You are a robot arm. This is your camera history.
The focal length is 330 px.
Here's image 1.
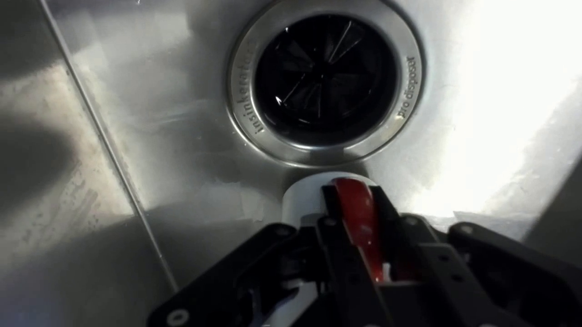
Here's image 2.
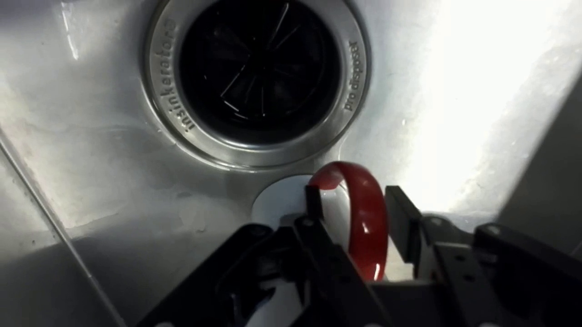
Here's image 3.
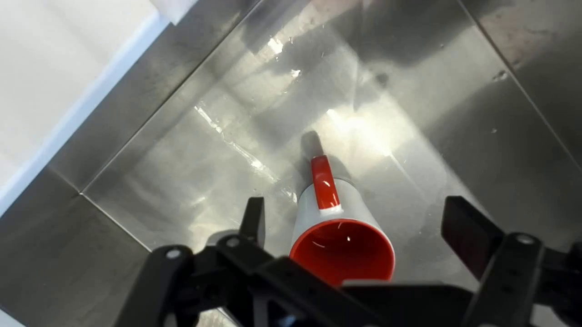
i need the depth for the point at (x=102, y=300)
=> 0.312 m.
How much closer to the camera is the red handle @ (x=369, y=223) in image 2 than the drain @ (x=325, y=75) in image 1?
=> 0.083 m.
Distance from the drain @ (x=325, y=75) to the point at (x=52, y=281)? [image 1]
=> 0.189 m.
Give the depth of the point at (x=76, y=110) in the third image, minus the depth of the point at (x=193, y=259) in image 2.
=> -0.078 m.
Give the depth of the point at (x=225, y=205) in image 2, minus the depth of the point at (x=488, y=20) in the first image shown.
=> 0.055 m.
